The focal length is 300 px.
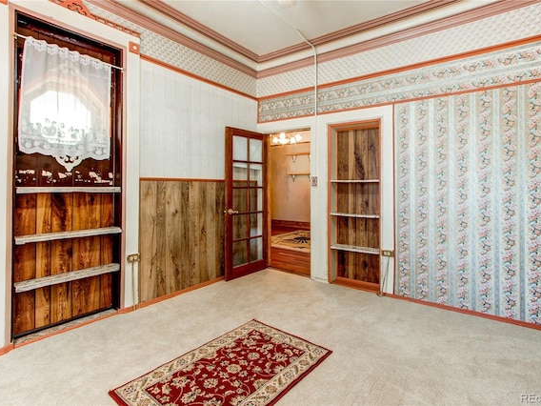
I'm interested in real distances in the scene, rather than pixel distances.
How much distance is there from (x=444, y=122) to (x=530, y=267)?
161 cm

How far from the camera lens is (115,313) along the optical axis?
3052 millimetres

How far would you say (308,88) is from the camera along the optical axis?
4224 millimetres

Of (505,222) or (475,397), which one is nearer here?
(475,397)

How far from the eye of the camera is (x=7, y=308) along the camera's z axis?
2369mm

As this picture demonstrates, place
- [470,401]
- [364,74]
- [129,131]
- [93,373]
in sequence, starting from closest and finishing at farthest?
[470,401]
[93,373]
[129,131]
[364,74]

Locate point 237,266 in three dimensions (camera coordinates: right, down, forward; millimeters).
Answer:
(-462, 897, 4285)

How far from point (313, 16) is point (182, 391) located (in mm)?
3761

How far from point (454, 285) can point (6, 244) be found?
4.08m

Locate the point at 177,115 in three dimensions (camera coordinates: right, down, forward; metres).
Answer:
(-1.10, -1.03, 3.60)

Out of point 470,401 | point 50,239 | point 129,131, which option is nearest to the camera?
point 470,401

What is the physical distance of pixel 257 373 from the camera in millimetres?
2090

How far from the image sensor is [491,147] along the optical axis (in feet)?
9.60

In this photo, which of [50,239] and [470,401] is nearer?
[470,401]

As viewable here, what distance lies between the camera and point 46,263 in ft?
8.90

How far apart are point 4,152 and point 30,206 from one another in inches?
19.3

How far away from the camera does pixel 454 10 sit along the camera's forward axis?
10.0 ft

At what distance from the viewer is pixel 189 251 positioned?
3.75 m

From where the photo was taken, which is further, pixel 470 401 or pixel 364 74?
pixel 364 74

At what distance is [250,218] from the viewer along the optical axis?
178 inches

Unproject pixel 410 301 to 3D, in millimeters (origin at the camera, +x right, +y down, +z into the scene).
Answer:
(1586, 1119, 3390)

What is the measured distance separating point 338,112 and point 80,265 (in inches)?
134

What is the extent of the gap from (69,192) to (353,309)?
301 cm
